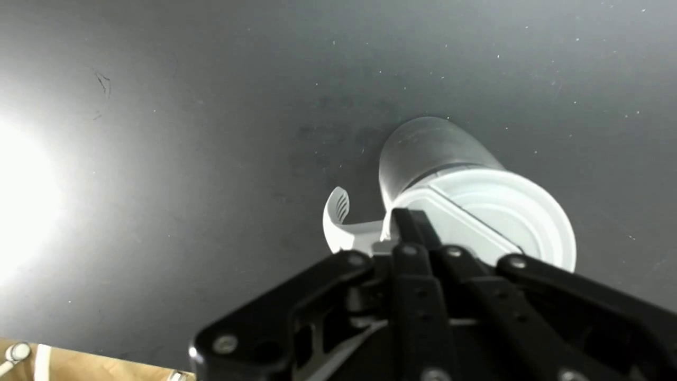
Tell me the distance from the camera to pixel (458,119).
39.1 cm
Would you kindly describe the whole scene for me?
The view looks down on a dark, speckled surface with a bright glare on the left side. A black gripper reaches in from the bottom towards a grey cylindrical object with a round white top. A tan area with some pale items shows at the lower left corner.
Is the white lid near (494,211) or is the point near (359,235) the farther one from the camera?
the point near (359,235)
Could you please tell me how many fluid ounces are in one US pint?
16 fluid ounces
From this vantage point, how far off is pixel (552,110)?
37.8 cm
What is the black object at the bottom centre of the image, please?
A robotic gripper
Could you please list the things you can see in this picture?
I can see a grey cylindrical container with a white lid, a curved white piece beside it, a black gripper, a dark surface and a strip of something tan along the bottom edge.
